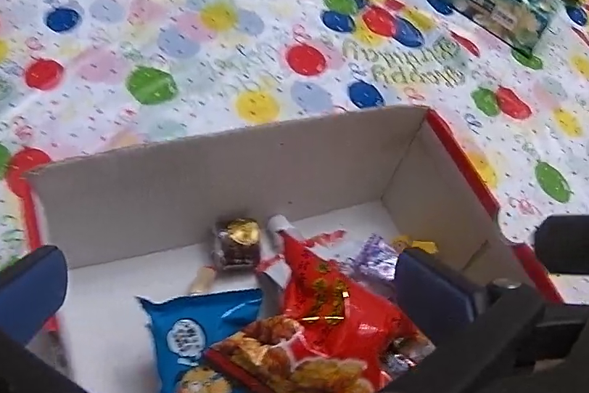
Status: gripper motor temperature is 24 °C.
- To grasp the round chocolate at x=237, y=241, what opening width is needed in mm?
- 33 millimeters
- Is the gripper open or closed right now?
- The gripper is open.
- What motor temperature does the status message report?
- It reports 24 °C.
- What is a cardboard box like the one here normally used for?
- It is normally used for holding, storing or carrying things.
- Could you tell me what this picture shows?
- A gripper is held over an open cardboard box containing colourful wrapped snacks and sweets, set on a festive patterned cloth.
